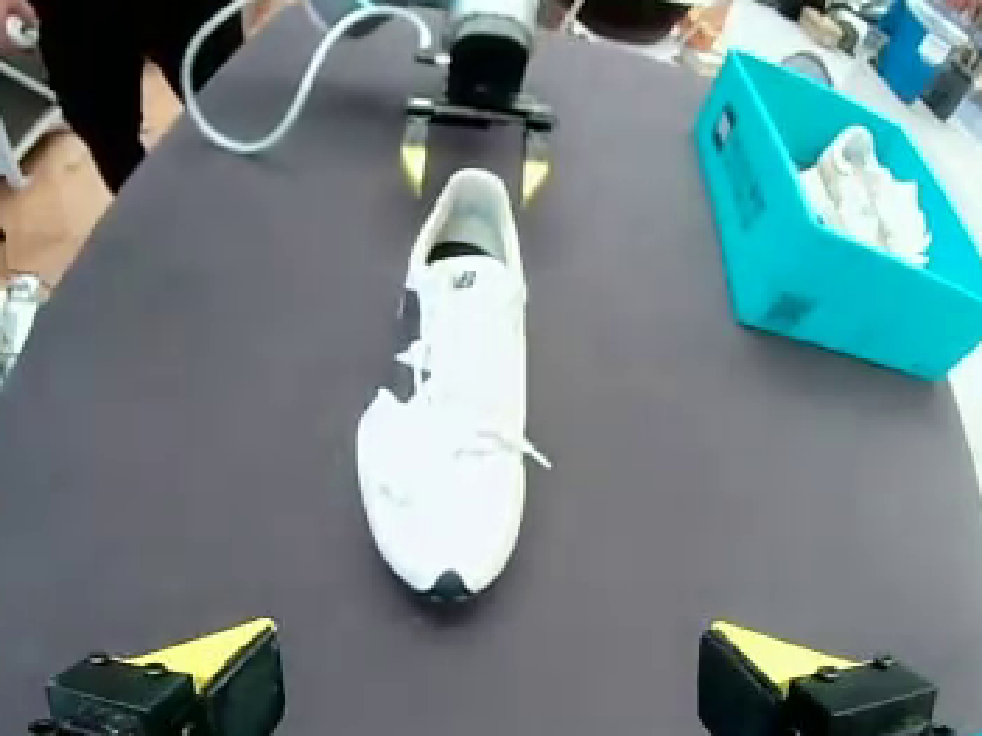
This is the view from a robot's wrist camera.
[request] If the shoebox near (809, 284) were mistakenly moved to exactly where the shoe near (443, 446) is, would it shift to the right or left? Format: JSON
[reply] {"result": "left"}
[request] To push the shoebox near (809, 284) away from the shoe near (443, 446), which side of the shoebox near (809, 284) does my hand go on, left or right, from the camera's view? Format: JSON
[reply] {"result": "left"}
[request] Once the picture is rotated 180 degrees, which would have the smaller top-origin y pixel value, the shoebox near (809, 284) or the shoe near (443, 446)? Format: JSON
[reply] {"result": "the shoe"}
